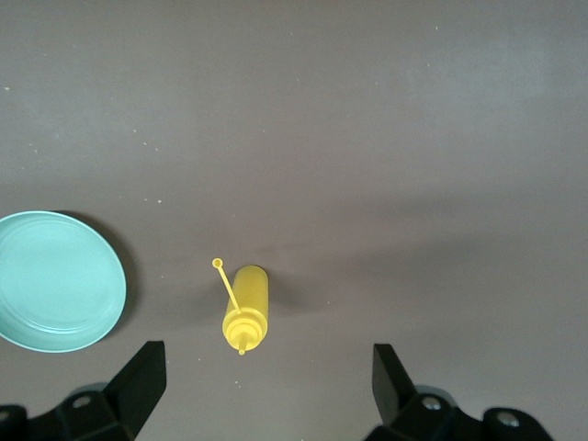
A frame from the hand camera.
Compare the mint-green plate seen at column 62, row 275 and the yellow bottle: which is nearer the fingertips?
yellow bottle
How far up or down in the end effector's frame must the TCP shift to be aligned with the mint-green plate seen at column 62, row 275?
down by 5.0 cm
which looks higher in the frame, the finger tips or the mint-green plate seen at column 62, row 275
the mint-green plate seen at column 62, row 275
